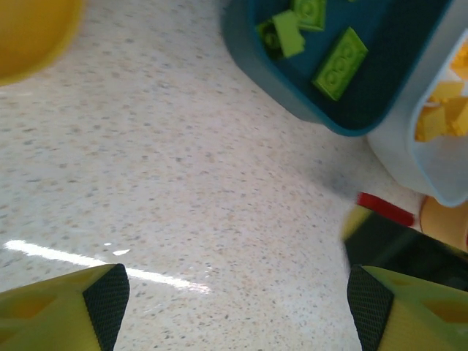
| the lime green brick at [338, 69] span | 6.8 cm |
